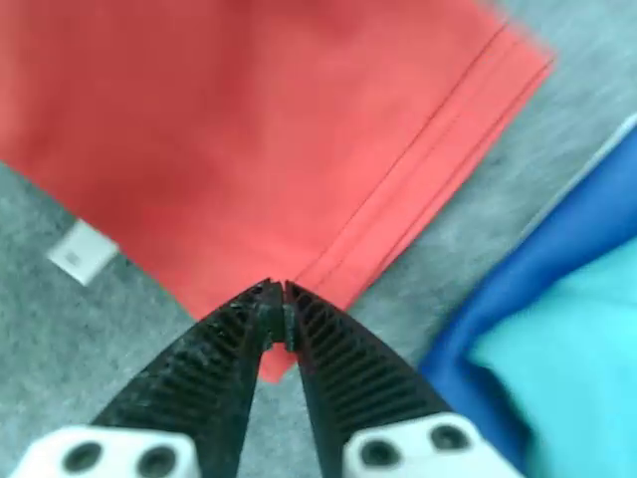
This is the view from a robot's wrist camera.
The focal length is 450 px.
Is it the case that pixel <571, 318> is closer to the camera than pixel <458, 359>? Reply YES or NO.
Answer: YES.
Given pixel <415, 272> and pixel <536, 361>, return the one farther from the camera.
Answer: pixel <415, 272>
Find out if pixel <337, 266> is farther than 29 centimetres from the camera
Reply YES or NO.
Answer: NO.
